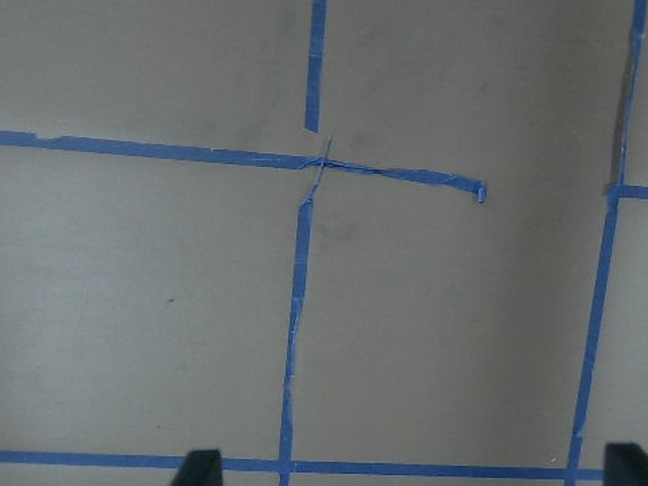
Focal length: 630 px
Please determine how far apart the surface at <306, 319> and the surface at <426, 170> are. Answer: My estimate is 145 mm.
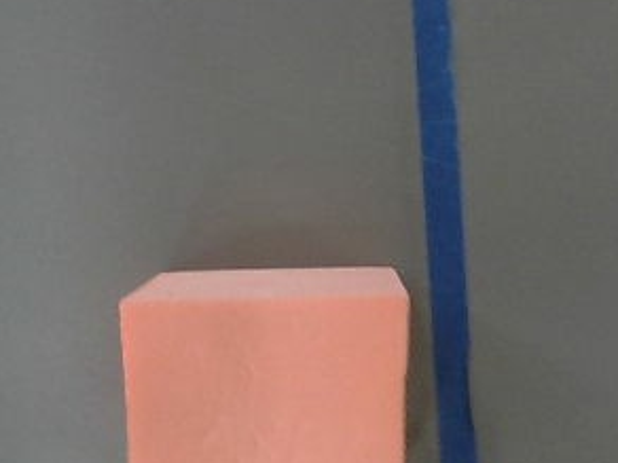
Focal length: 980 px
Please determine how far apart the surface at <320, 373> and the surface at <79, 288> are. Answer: My estimate is 89 mm.
